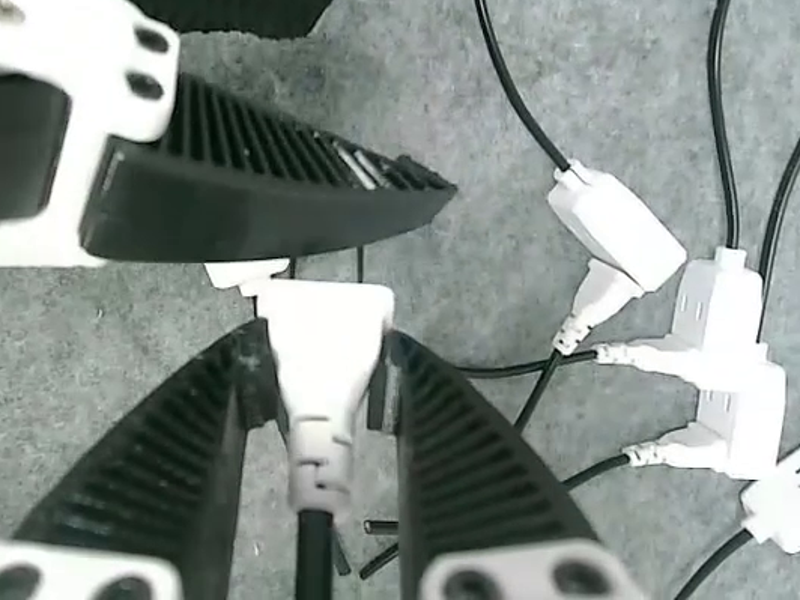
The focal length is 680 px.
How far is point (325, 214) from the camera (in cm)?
11.3
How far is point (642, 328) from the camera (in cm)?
29.3
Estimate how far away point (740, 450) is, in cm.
28.2
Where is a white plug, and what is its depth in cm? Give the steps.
Location: (790, 503)
Opposite edges: (786, 456), (786, 552)
Span in the image = 552 - 456 = 96 px
Real span ≈ 4.2 cm
Depth = focal length * real span / span in the image = 680 * 4.2 / 96 = 29.8 cm
